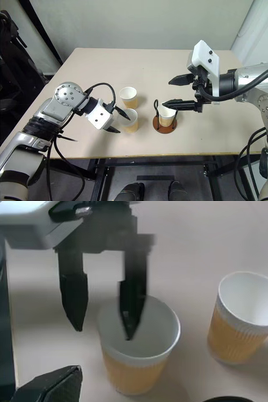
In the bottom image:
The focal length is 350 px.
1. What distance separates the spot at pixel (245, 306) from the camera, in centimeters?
around 37.7 cm
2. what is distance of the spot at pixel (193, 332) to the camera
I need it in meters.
around 0.400 m
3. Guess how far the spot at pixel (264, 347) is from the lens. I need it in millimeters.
around 397 mm
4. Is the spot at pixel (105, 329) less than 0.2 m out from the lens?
no
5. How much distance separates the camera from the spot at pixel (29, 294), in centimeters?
around 41.9 cm
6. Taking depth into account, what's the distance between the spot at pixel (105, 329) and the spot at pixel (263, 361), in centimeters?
around 19.5 cm
